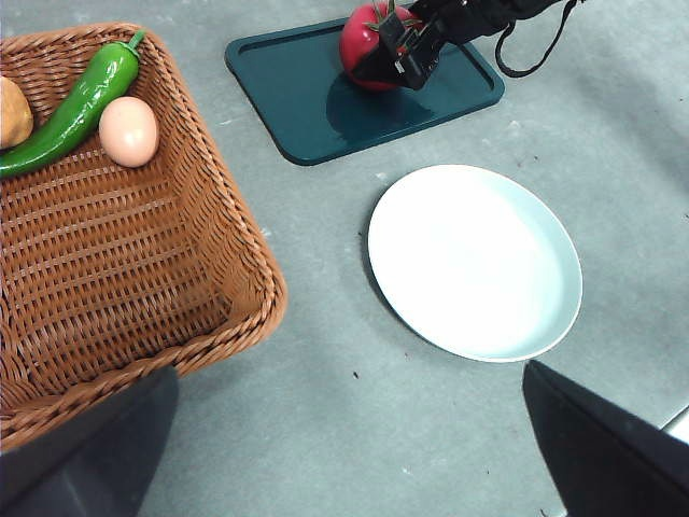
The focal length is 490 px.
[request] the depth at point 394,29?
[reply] 0.43 m
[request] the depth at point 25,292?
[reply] 0.33 m
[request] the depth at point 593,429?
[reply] 0.09 m
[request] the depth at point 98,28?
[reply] 0.39 m
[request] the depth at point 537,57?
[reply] 0.59 m
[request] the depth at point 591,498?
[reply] 0.09 m
